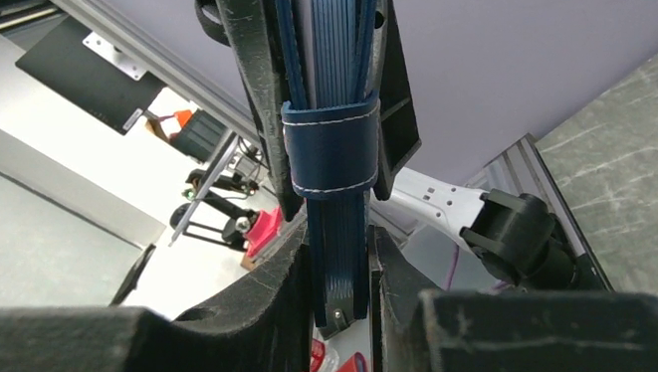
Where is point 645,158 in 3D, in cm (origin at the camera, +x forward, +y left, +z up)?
(50.3, -39.4, 3.4)

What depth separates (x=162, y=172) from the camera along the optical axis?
3507mm

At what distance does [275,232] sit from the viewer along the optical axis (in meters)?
1.450

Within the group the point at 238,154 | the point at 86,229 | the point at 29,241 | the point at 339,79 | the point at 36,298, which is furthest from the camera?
the point at 86,229

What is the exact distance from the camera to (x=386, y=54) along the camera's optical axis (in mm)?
205

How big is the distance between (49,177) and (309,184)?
11.426 feet

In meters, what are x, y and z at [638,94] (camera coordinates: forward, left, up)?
(0.568, -0.435, 0.128)

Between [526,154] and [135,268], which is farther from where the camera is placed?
[135,268]

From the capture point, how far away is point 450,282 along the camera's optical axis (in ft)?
2.154

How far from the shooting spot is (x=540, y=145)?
0.676 m

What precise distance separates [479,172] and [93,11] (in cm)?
66.3

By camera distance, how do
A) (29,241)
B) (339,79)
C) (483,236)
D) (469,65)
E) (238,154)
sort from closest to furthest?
(339,79), (483,236), (469,65), (238,154), (29,241)

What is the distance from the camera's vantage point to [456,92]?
0.679m

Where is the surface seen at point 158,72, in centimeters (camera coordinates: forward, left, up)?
(68.0, 25.9, 17.5)

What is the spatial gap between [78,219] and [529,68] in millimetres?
3272

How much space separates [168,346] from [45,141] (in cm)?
352.4

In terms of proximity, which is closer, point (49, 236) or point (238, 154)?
point (238, 154)

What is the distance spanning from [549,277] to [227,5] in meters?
0.434

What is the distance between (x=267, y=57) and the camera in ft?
0.592

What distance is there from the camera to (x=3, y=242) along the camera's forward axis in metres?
2.785

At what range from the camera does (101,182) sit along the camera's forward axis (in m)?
3.079

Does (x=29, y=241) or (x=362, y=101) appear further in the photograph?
(x=29, y=241)

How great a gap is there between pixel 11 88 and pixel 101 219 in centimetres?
106.9
